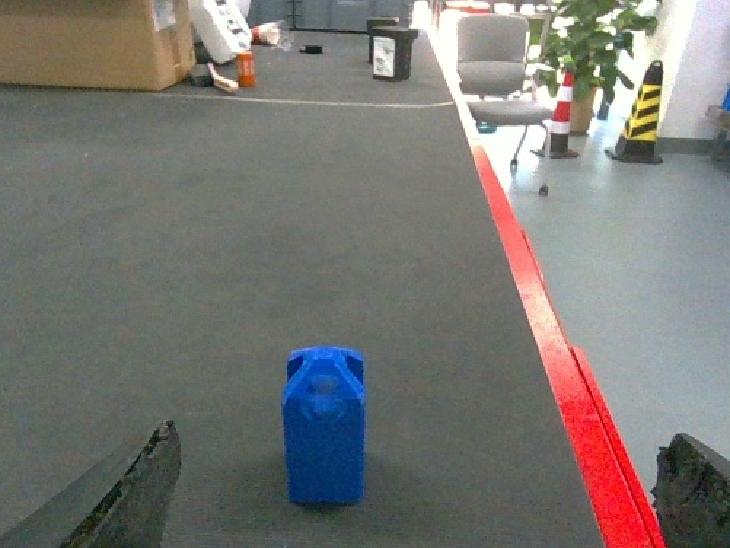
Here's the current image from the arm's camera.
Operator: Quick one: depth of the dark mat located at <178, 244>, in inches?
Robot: around 27.0 in
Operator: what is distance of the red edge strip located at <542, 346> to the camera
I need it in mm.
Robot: around 509 mm
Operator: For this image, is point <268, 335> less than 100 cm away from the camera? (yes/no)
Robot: yes
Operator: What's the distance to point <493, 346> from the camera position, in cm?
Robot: around 50.7 cm
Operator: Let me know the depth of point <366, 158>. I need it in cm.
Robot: around 101.3 cm
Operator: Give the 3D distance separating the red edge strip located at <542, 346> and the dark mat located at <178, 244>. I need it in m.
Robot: around 0.425 m
